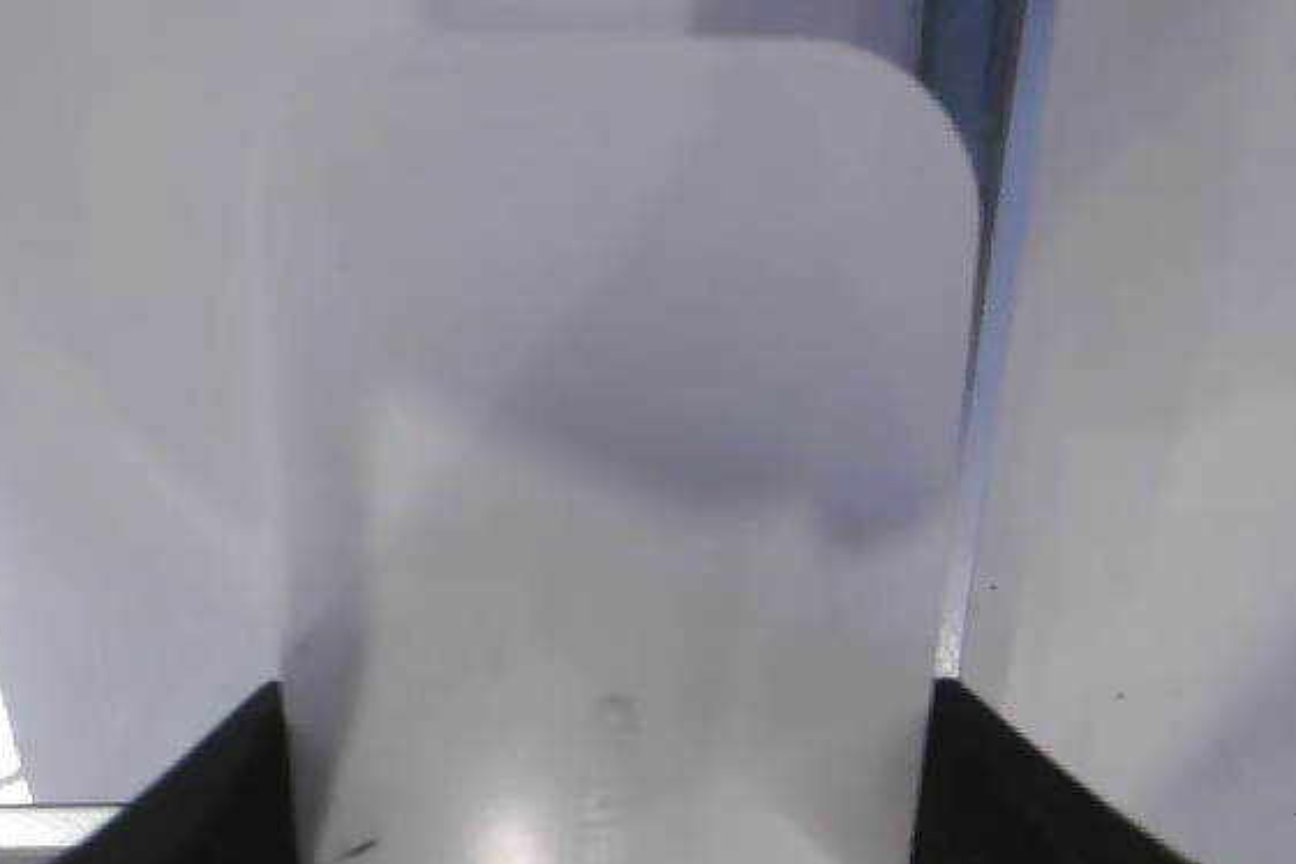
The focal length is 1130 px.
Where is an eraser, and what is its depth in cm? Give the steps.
Position in the image: (622, 532)
Endpoints: (292, 570), (946, 570)
Apparent span = 946 - 292 = 654 px
Physical span ~ 5.7 cm
Depth = focal length * physical span / apparent span = 1130 * 5.7 / 654 = 9.8 cm
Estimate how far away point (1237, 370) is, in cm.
19.6
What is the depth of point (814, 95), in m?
0.087
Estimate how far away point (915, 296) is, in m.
0.092
